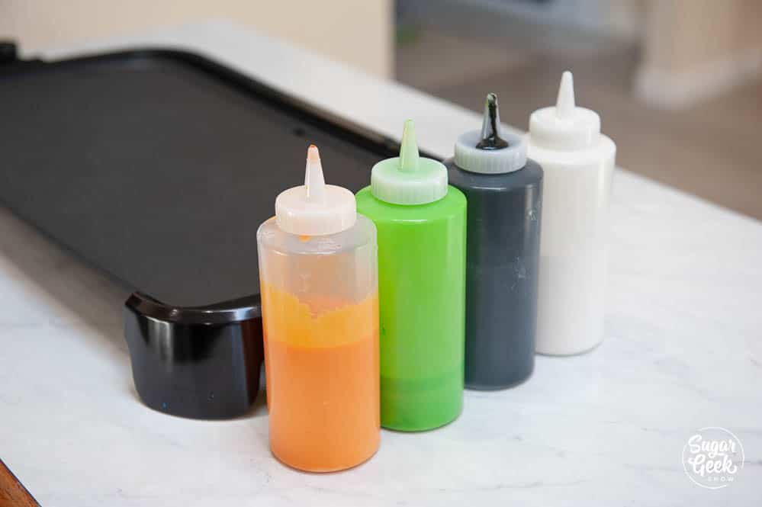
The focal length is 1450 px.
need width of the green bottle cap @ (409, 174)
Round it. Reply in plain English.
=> Around 4 centimetres across.
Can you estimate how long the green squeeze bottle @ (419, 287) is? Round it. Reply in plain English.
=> Approximately 18 centimetres.
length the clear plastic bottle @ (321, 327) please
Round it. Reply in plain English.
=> Roughly 19 centimetres.
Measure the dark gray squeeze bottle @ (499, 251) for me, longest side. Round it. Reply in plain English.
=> Roughly 18 centimetres.
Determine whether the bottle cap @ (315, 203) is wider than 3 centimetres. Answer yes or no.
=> Yes
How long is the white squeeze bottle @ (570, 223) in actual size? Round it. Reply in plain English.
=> About 18 centimetres, I think.
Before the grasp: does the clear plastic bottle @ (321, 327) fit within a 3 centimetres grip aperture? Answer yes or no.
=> No
